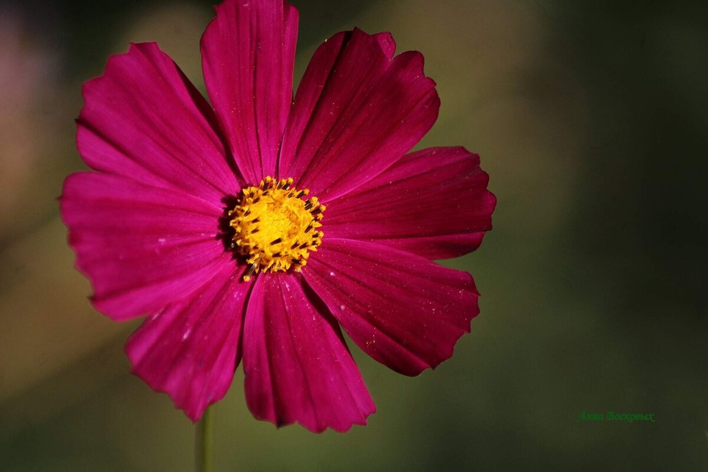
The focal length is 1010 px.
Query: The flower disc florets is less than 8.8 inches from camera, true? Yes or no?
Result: yes
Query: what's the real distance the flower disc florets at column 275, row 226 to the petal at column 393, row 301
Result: They're about 0.8 inches apart.
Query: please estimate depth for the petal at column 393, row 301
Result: Estimated at 6.0 inches.
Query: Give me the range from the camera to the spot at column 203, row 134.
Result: It's about 5.6 inches away.
